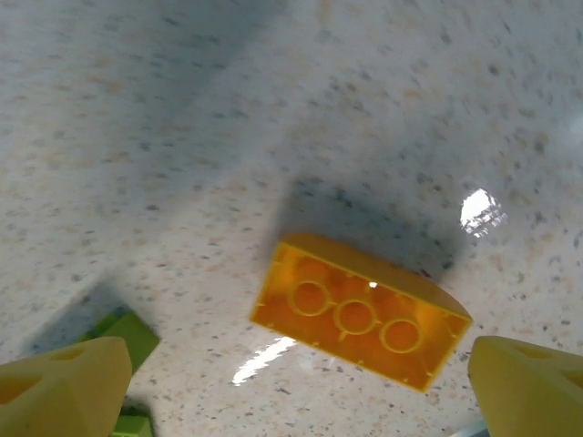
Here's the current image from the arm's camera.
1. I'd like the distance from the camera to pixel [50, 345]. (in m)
about 0.163 m
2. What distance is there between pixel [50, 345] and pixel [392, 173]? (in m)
about 0.169 m
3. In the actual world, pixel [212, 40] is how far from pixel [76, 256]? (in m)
about 0.103 m
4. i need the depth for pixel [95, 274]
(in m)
about 0.148 m
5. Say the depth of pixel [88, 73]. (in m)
about 0.125 m
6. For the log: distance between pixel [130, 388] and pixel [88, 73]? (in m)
about 0.135 m
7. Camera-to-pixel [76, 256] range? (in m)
about 0.147 m
